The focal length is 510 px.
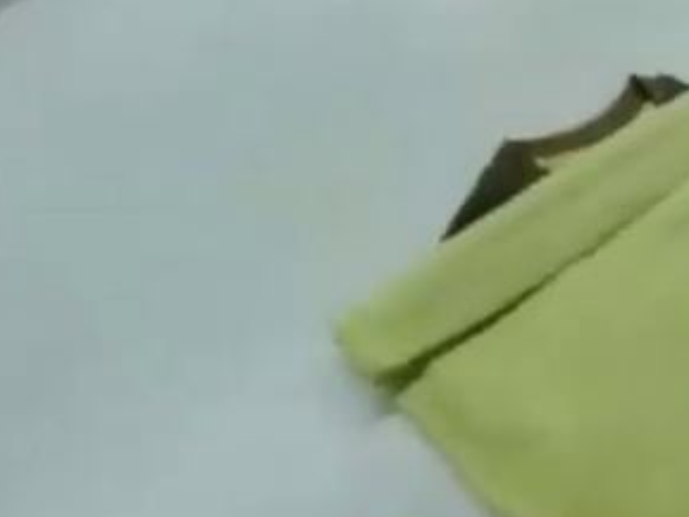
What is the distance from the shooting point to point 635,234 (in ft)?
0.69

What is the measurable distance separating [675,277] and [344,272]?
15.3 cm

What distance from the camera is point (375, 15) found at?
37.4 cm

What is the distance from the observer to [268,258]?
24.6cm

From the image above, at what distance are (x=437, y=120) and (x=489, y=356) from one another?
152 millimetres

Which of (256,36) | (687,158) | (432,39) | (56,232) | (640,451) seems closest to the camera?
(640,451)

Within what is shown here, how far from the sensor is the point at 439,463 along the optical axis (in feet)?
0.57

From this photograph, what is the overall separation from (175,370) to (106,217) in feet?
0.41

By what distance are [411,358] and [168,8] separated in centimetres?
47.1

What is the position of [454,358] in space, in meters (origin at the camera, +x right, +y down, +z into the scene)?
(0.043, 0.039, 0.193)

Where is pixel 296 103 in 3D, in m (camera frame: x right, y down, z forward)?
(-0.034, -0.099, 0.316)

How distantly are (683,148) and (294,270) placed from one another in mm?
224

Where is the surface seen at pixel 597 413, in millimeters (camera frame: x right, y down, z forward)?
(94, 58, 166)

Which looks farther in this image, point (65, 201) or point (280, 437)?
point (65, 201)

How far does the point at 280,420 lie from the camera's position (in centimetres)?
19.7

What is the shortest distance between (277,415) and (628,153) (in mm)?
223

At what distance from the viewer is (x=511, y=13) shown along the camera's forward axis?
0.35 m

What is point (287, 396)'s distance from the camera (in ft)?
0.67

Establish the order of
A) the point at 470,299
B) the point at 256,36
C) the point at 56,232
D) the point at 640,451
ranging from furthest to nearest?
1. the point at 256,36
2. the point at 56,232
3. the point at 470,299
4. the point at 640,451

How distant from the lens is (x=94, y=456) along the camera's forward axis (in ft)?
0.67

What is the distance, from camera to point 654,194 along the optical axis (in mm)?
223

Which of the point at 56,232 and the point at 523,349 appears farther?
the point at 56,232

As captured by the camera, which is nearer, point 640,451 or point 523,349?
point 640,451
